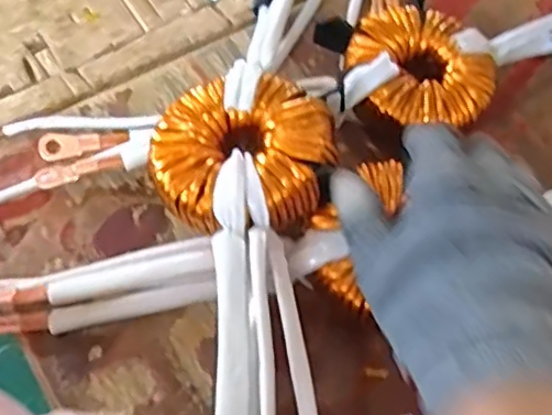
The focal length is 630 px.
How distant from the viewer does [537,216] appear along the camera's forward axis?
23.3 cm

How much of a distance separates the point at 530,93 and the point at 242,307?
0.308 metres

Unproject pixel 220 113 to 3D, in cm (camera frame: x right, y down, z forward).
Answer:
(-3.5, -5.9, 40.4)

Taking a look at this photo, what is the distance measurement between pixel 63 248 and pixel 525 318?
30.9cm

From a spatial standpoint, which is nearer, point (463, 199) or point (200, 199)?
point (463, 199)

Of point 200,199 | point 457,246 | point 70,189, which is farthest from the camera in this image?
point 70,189

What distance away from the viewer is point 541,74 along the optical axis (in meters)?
0.500

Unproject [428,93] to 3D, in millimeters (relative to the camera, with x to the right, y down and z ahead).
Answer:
(107, -80, 438)

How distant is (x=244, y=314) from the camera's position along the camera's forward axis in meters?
0.331

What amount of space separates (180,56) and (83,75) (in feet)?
0.246

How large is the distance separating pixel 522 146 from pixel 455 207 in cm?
28.3

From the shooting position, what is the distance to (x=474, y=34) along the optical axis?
461mm

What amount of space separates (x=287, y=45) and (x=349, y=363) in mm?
258

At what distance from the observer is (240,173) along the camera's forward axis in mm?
364

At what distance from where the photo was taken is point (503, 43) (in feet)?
1.577

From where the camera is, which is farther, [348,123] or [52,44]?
[52,44]

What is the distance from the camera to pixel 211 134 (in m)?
0.401

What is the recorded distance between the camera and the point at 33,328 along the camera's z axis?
0.386m

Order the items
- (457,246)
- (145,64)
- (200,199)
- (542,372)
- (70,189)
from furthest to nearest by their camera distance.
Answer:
1. (145,64)
2. (70,189)
3. (200,199)
4. (457,246)
5. (542,372)

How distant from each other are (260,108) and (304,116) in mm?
28

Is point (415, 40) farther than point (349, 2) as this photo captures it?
No

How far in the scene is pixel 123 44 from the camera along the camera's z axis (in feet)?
1.669

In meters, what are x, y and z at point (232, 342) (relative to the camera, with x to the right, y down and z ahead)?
(-0.022, 0.069, 0.322)
